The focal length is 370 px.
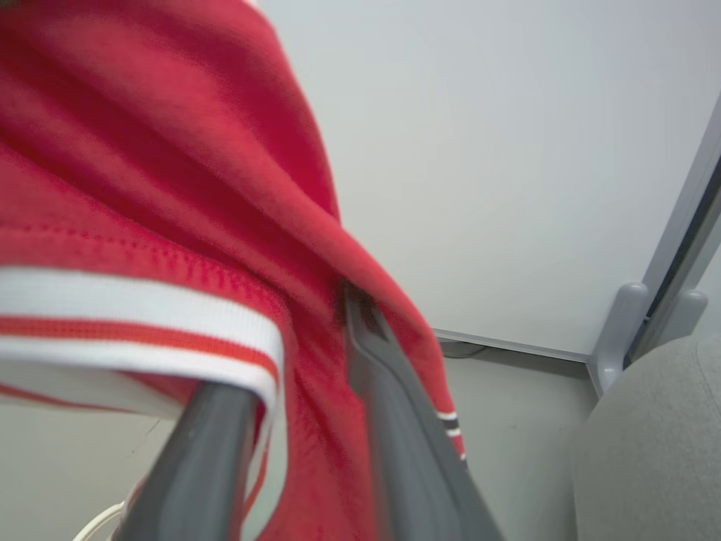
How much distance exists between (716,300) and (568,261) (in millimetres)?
221

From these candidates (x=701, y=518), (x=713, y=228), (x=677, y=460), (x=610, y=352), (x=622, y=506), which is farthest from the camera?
(x=610, y=352)

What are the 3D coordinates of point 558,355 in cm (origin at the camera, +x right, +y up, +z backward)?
(36.1, -15.5, -71.6)

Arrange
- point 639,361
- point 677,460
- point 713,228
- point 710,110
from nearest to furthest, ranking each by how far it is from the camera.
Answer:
point 677,460
point 639,361
point 710,110
point 713,228

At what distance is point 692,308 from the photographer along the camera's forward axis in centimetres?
60.3

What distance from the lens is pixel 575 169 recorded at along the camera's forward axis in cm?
54.4

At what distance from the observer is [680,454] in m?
0.302

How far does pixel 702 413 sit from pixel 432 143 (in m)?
0.433

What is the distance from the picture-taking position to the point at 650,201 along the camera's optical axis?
543mm

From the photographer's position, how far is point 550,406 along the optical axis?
0.695m

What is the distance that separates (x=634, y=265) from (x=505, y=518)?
0.418 metres

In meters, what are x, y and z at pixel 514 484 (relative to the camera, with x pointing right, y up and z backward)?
(0.231, -0.321, -0.574)

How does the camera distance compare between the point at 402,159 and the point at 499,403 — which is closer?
the point at 402,159

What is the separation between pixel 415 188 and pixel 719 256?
1.445 feet

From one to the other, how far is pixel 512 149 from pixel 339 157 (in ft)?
0.850

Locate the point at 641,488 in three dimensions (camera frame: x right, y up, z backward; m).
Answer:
(0.235, -0.182, -0.323)

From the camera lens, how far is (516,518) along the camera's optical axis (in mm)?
531

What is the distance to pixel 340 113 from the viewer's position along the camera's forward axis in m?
0.572

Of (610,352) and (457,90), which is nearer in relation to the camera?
(457,90)

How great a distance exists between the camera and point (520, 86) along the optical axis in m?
0.506

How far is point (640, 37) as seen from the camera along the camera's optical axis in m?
0.450

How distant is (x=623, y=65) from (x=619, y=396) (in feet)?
1.279

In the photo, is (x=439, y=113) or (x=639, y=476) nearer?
(x=639, y=476)
